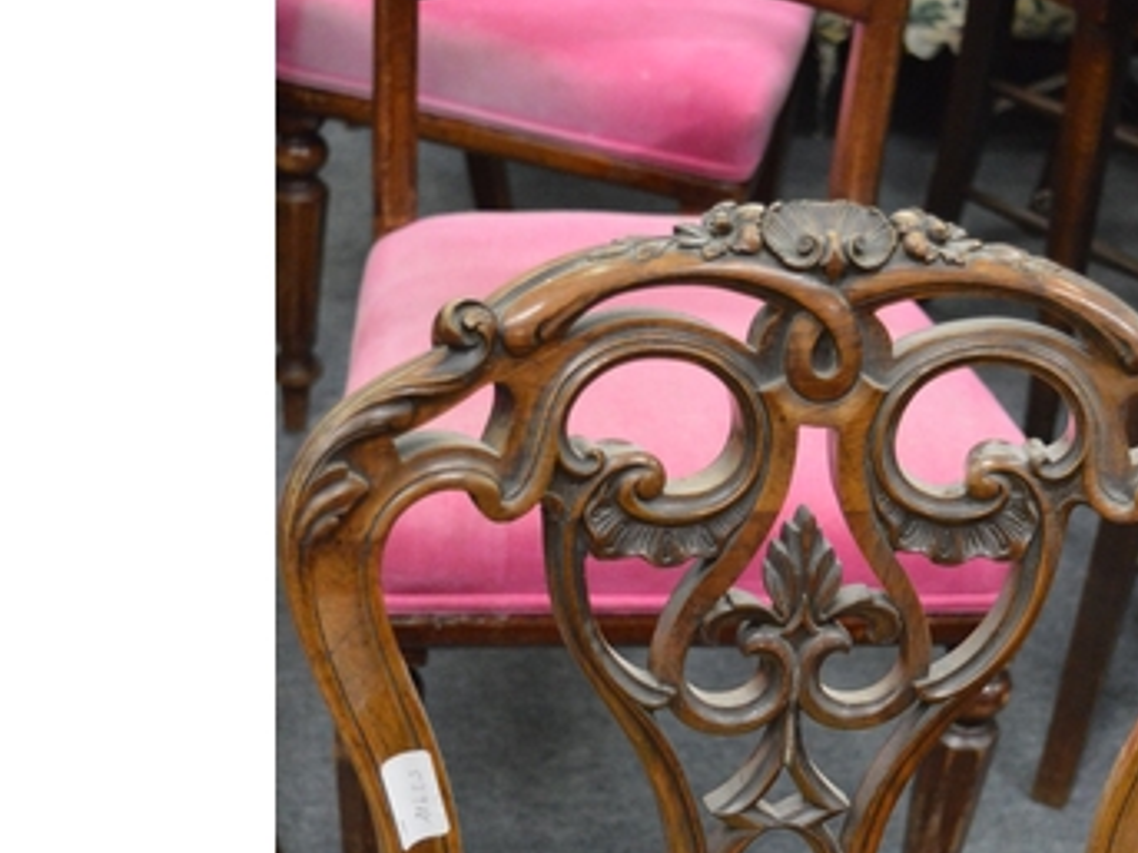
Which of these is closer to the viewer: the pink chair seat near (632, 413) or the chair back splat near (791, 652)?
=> the chair back splat
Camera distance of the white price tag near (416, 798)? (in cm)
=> roughly 141.0 cm
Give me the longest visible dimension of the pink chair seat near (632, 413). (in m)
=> roughly 0.409 m
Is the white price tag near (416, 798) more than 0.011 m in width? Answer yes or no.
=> yes
